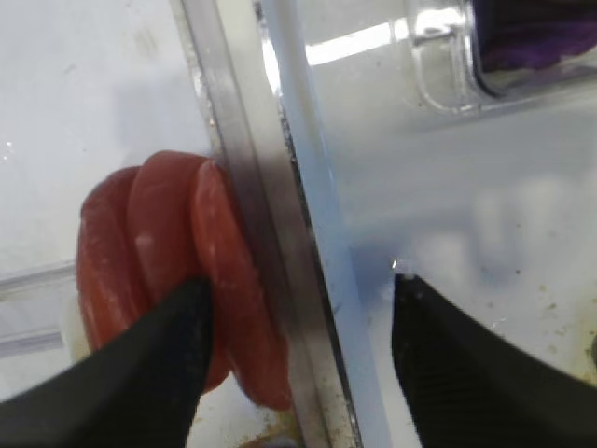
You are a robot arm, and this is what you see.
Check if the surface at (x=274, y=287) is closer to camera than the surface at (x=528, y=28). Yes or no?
No.
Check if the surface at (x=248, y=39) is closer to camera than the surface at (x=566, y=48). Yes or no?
No.
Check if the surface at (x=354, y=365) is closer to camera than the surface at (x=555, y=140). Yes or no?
No.
